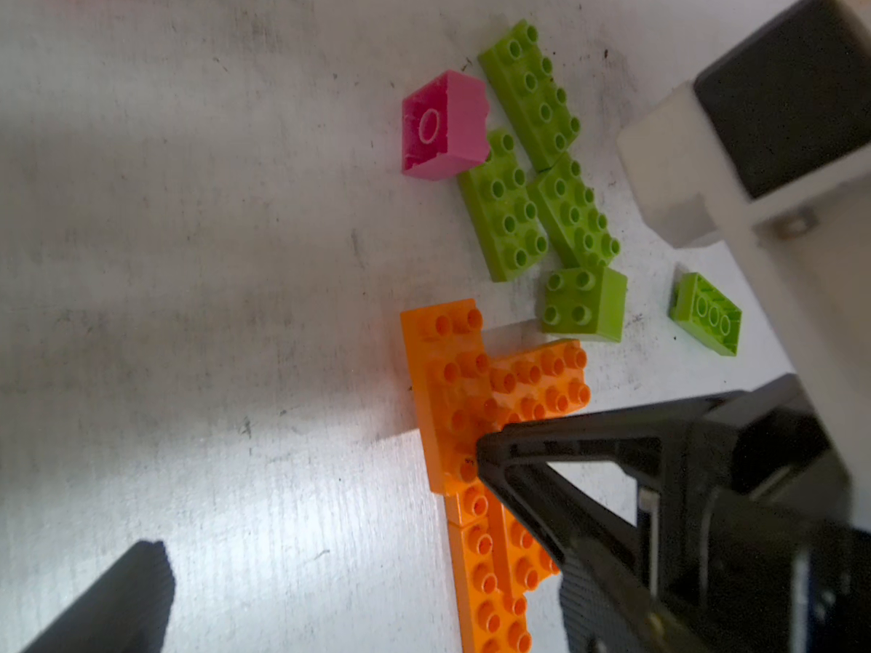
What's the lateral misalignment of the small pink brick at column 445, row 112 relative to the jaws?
3.1 centimetres to the right
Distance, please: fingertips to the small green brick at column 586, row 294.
18.0 centimetres
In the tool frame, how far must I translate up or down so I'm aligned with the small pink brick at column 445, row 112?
6.0 centimetres up
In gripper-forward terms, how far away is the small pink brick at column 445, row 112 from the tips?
13.7 centimetres
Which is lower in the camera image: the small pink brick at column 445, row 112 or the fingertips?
the fingertips
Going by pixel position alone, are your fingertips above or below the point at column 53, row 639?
above
